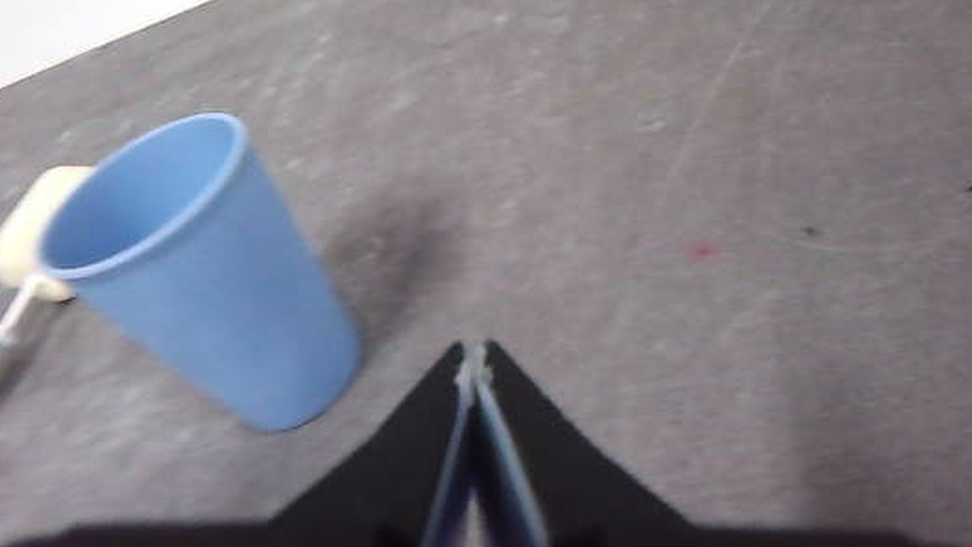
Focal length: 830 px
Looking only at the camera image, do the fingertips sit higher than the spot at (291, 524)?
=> Yes.
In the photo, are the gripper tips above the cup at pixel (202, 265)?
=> No.
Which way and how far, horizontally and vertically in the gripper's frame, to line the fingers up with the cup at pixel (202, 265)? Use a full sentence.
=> The alignment correction needed for the cup at pixel (202, 265) in the gripper's own frame is 8.7cm left and 4.3cm down.
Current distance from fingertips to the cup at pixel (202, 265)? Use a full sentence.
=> The straight-line distance between the gripper tips and the cup at pixel (202, 265) is 16.0cm.
